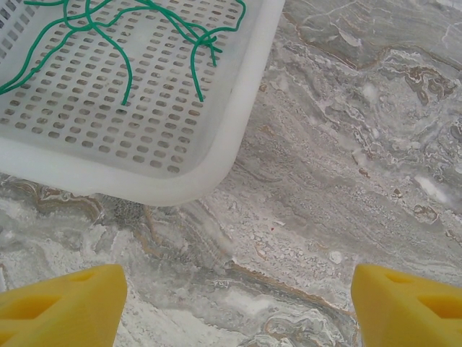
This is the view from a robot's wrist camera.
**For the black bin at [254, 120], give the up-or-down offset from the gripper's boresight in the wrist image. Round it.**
This image doesn't seem to have a black bin in it.

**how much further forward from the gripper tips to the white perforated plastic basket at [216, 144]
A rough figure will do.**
71 mm more.

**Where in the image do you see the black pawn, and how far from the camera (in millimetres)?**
The camera can't see the black pawn from here.

